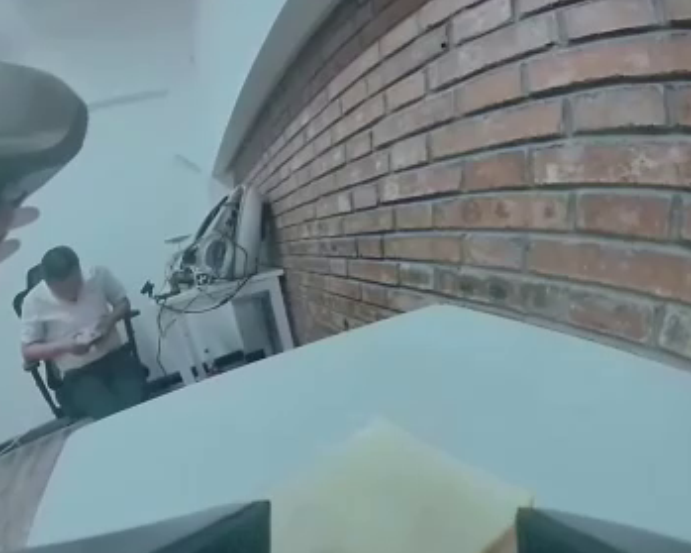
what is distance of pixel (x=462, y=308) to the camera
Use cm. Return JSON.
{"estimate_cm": 49.0}

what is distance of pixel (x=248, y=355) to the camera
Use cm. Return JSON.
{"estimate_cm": 218.0}

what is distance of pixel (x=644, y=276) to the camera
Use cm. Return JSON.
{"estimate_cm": 23.4}

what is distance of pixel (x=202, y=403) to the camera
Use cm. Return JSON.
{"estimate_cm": 30.2}

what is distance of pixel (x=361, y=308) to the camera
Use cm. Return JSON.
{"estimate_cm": 82.7}

